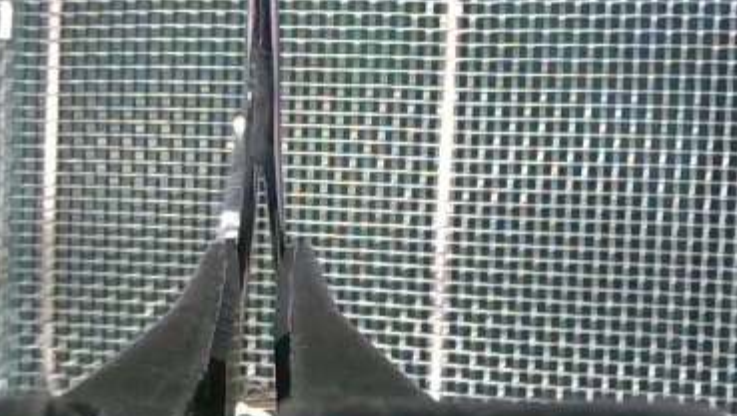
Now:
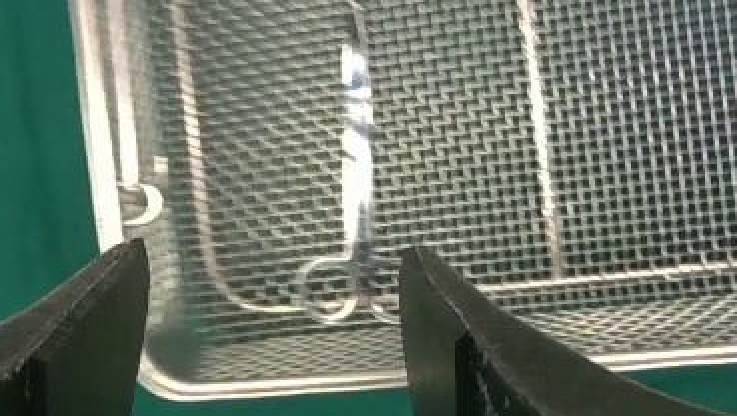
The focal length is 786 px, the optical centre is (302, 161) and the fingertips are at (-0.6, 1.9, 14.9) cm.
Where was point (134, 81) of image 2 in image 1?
out of view
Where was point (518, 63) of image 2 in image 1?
[426, 179]
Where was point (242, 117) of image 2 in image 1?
[106, 207]
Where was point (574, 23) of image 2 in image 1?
[499, 143]
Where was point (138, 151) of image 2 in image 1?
out of view
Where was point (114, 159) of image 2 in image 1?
out of view
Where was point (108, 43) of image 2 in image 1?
out of view
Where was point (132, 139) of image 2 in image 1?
out of view
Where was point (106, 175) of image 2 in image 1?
out of view
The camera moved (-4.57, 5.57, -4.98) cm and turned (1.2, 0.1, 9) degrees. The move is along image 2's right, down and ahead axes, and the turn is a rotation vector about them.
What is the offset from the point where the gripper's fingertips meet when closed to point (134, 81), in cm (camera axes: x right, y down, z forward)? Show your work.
Same point in image 1: out of view, so can't triangulate
Depth ≈ 30.4 cm
Right of the camera = (x - centre x) · depth / focal length = (134 - 302) · 30.4 / 786 = -6.5 cm
Down from the camera = (y - centre y) · depth / focal length = (81 - 161) · 30.4 / 786 = -3.1 cm
From the fingertips = (right, down, depth) - fingertips = (-6.5, -3.1, 30.4) - (-0.6, 1.9, 14.9) = (-5.9, -5.0, 15.5) cm
Between the fingers? no
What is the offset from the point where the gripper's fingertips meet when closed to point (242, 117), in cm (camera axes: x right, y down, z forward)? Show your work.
Same point in image 1: (106, 207)
Lens distortion: small
Corrected for the turn = (106, 207) rotated by (-1.2, -0.1, -9) degrees = (115, 254)
Parallax in y = 254 - 117 = 137 px
Pixels from centre = 254 - 161 = 93 px
Depth = (focal length · move down - pixels from centre · move ahead) / parallax = (786 · 5.57 - 93 · (-4.98)) / 137 = (4378.02 - (-463.14)) / 137 = 4841.16 / 137 = 35.3 cm
Right of the camera = (x - centre x) · depth / focal length = (242 - 302) · 35.3 / 786 = -2.7 cm
Down from the camera = (y - centre y) · depth / focal length = (117 - 161) · 35.3 / 786 = -2.0 cm
From the fingertips = (right, down, depth) - fingertips = (-2.7, -2.0, 35.3) - (-0.6, 1.9, 14.9) = (-2.1, -3.9, 20.4) cm
Between the fingers? no
